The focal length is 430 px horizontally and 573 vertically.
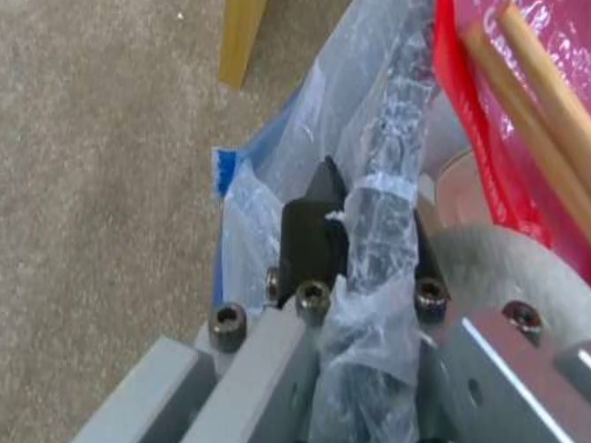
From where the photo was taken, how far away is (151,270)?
36.7 cm

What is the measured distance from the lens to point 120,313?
0.353 meters

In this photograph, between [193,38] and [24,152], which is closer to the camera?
[24,152]

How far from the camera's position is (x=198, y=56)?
17.40 inches

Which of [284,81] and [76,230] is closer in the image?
[76,230]

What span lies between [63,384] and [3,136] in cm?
17.4

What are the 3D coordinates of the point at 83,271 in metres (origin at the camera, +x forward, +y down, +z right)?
(0.356, 0.030, -0.174)

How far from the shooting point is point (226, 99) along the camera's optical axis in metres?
0.432

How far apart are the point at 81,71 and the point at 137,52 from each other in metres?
0.054

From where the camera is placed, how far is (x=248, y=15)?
37.0 centimetres

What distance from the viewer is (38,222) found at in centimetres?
36.0

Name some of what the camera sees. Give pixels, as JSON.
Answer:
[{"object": "red wrapper", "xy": [585, 34]}]

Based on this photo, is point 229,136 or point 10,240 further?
point 229,136

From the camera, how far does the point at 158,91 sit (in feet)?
1.377

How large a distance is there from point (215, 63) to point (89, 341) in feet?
0.762

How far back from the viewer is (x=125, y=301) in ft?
1.169

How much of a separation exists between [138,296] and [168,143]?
11.2 centimetres

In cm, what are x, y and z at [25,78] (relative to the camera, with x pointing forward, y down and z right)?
(39.5, -10.0, -24.9)
